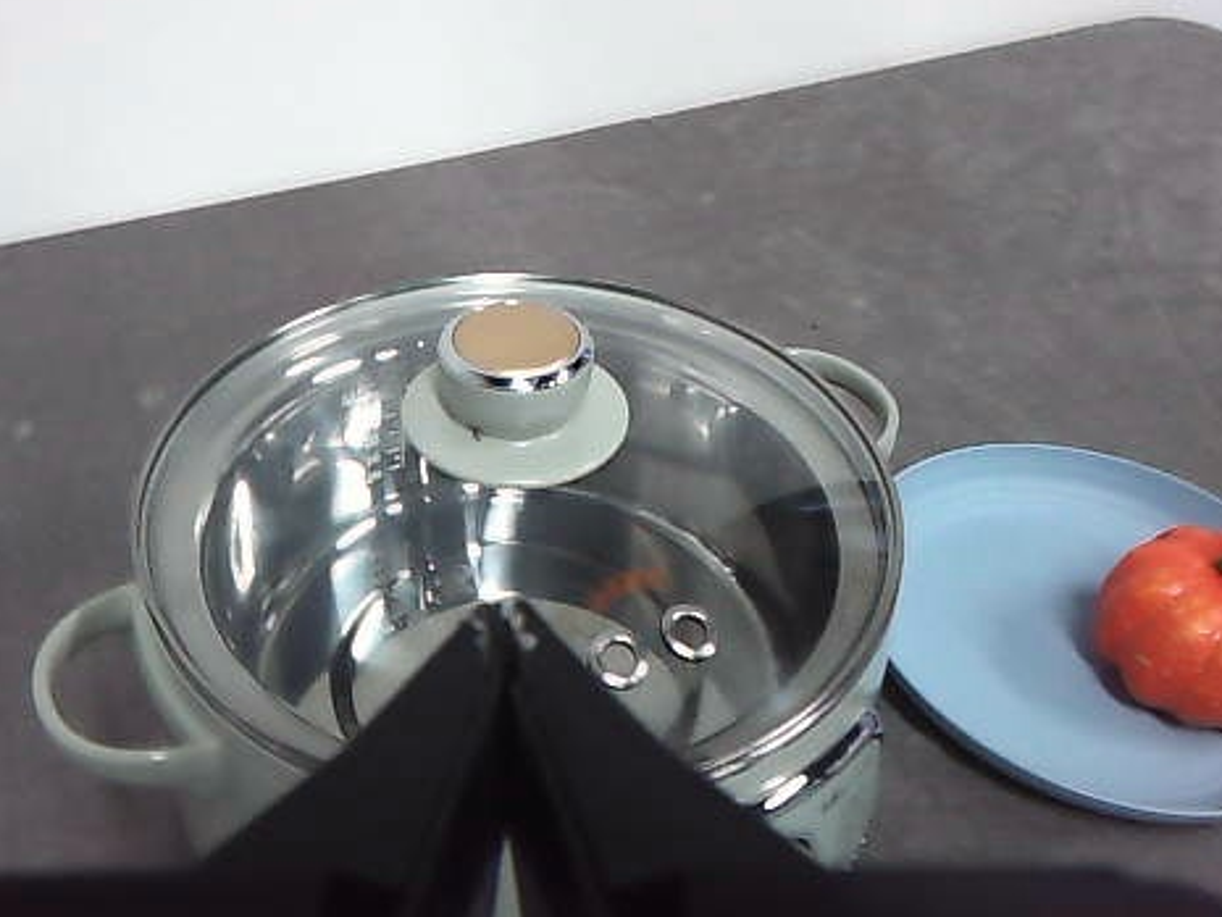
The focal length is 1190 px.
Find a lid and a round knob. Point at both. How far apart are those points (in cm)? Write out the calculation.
Lid: pixel (597, 453), depth: about 34.7 cm
Round knob: pixel (516, 361), depth: about 33.6 cm
Offset in the image plane: about 3.6 cm
Depth offset = 34.7 - 33.6 = 1.1 cm
Straight-line distance = sqrt(offset in the image plane^2 + depth offset^2) = sqrt(3.6^2 + 1.1^2) = 3.8 cm
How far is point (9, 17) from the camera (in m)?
0.686
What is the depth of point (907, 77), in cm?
92.3
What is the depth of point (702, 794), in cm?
8.9
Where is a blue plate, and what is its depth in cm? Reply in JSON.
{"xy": [1018, 529], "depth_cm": 54.5}
